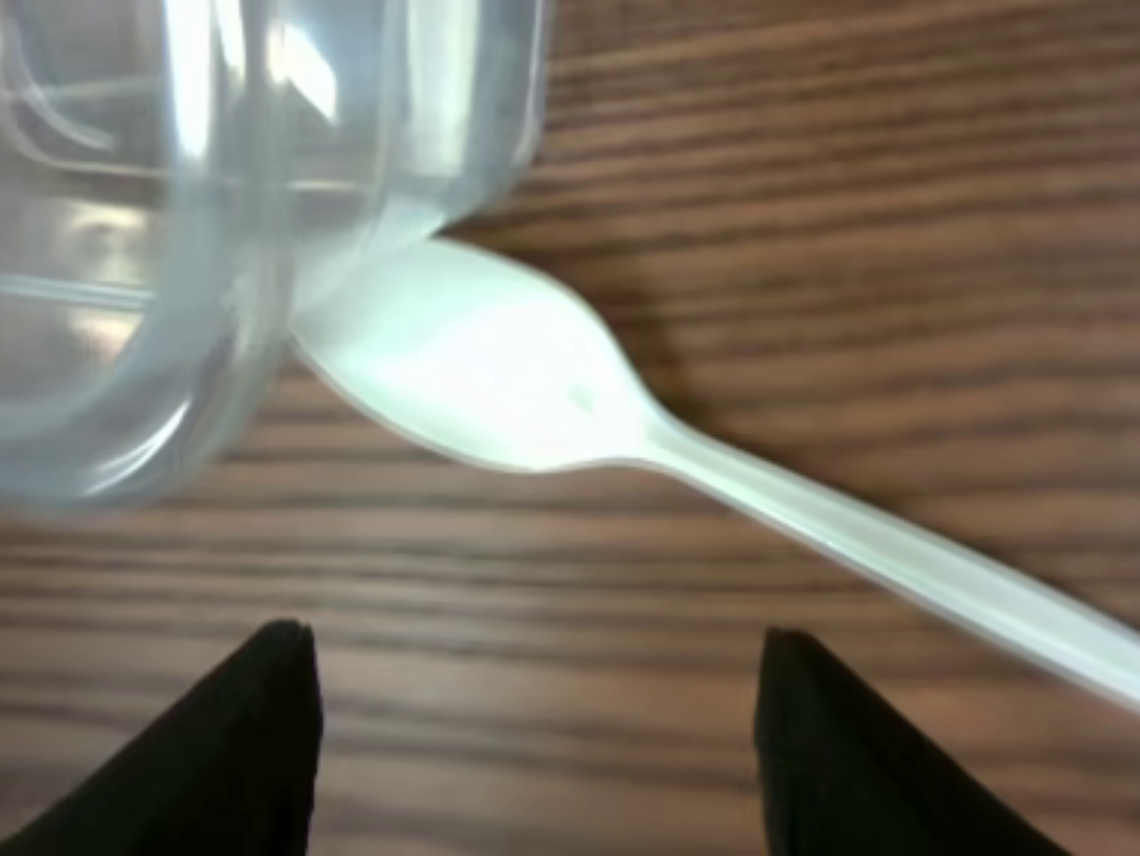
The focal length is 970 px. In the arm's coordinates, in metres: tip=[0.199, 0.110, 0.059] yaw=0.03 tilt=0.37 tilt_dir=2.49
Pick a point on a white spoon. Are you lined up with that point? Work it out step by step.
White spoon: pixel (456, 342)
Where the gripper would land: (653, 454)
Offset right in the image ≈ -0.032 m
Offset up in the image ≈ 0.017 m
Image right, in the arm's axes = (cos(yaw), sin(yaw)) = (cos(0.03), sin(0.03)) = (1.000, 0.030)
Image up, in the arm's axes = (-sin(yaw), cos(yaw)) = (-0.030, 1.000)
Move = offset right × image right + offset up × image up = -0.032 × (1.000, 0.030) + 0.017 × (-0.030, 1.000) = (-0.033, 0.016) m
New position = tip + move = (0.199, 0.110) + (-0.033, 0.016) = (0.166, 0.126) m
Length of the move = √((-0.033)² + 0.016²) = 0.037 m
Lined up (within 0.02 m)? 0.037 ≥ 0.02, so no
